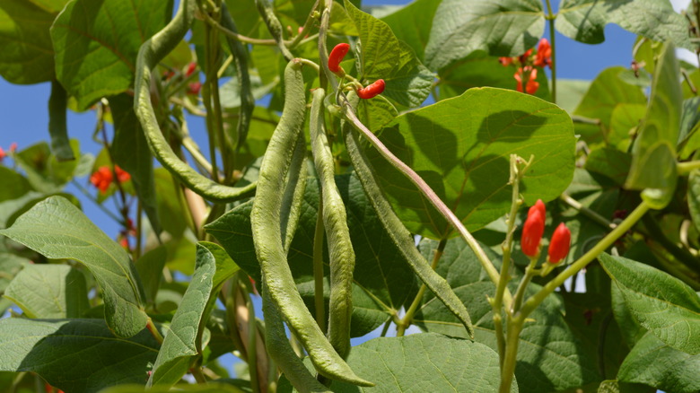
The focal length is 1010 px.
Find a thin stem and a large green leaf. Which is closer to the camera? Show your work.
Thin stem: pixel (426, 193), depth ≈ 59.4 cm
Large green leaf: pixel (368, 247), depth ≈ 76.7 cm
Compare the depths: 59.4 < 76.7
Closer: thin stem
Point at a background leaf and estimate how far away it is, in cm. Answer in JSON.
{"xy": [475, 156], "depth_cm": 75.7}
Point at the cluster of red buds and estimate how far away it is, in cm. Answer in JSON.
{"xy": [538, 232], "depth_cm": 54.4}
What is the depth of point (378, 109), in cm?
73.4
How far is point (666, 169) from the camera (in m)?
0.49
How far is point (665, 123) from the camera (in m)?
0.50
